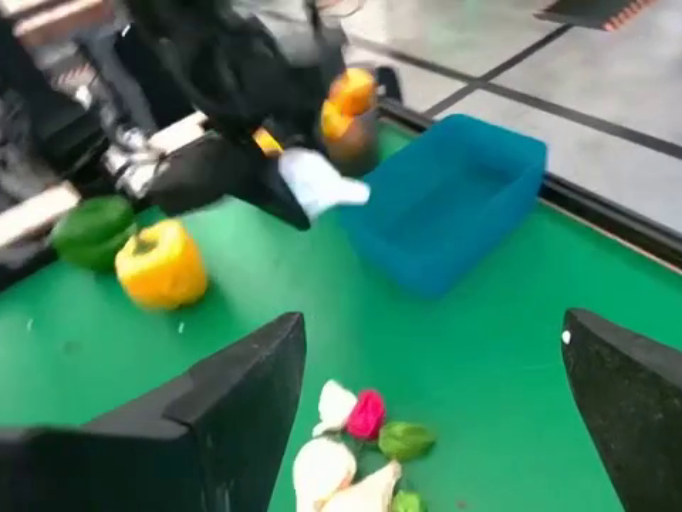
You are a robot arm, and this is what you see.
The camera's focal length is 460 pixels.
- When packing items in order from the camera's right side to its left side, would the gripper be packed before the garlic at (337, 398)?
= yes
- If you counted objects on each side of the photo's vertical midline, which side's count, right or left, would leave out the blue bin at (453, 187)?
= left
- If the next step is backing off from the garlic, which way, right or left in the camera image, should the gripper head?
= right
